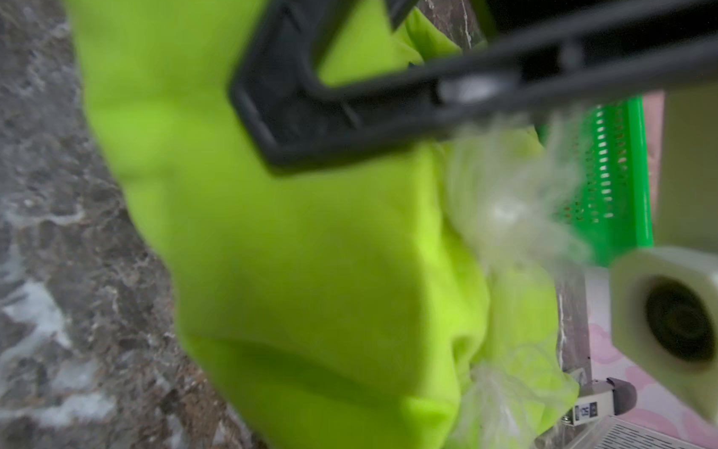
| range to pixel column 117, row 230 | 10.1 centimeters |
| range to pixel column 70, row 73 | 9.7 centimeters |
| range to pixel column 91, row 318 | 9.5 centimeters |
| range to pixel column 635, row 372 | 41.2 centimeters |
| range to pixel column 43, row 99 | 9.3 centimeters |
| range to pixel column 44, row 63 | 9.4 centimeters |
